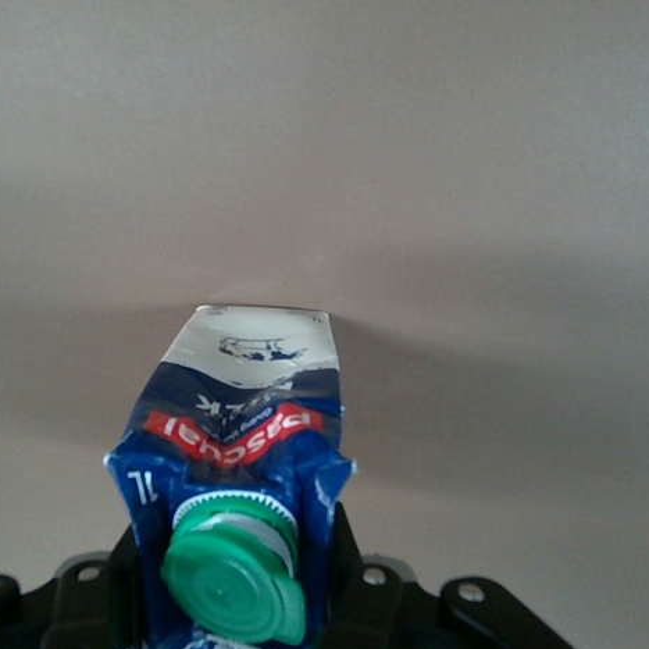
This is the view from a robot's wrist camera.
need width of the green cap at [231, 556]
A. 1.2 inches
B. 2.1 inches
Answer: A.
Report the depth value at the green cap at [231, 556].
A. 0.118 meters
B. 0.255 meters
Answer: A.
